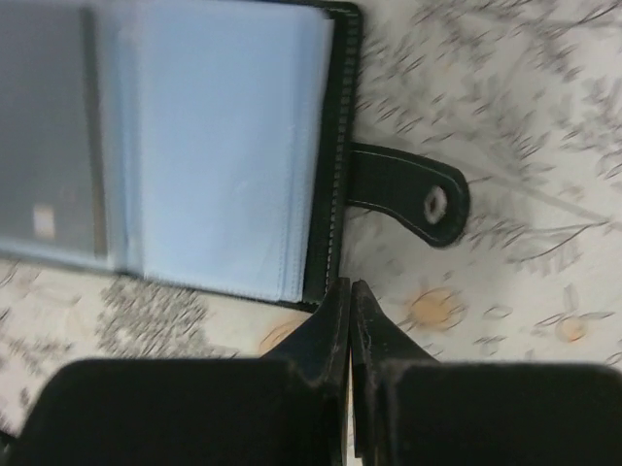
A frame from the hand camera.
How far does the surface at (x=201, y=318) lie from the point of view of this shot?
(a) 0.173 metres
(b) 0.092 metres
(a)

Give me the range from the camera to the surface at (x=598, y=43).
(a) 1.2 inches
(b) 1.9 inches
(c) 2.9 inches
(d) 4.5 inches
(d)

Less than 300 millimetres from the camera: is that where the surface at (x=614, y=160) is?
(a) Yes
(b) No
(a)

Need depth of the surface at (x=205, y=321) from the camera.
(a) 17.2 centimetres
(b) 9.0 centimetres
(a)

